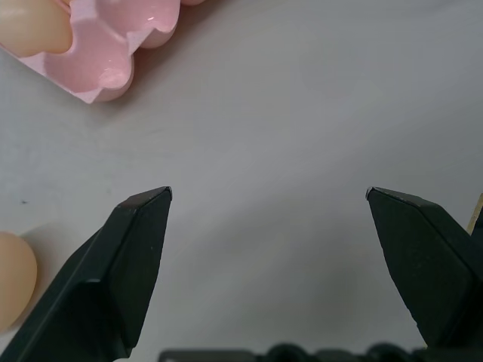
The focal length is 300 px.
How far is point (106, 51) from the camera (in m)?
0.168
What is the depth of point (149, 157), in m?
0.165
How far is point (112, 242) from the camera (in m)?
0.063
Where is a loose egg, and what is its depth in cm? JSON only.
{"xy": [15, 275], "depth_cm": 13.4}
